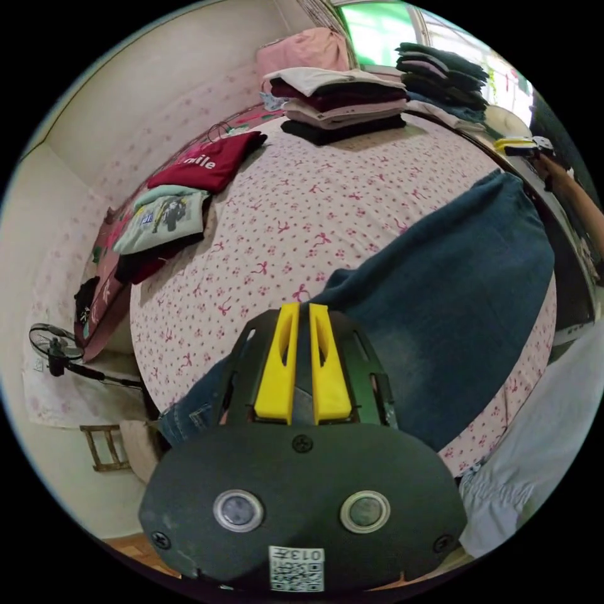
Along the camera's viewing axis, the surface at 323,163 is 40.0 centimetres out.
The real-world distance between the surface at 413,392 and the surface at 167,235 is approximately 58.7 centimetres.
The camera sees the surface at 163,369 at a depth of 33.3 centimetres.
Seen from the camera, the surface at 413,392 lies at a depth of 20.2 centimetres.
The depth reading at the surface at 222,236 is 39.6 centimetres.
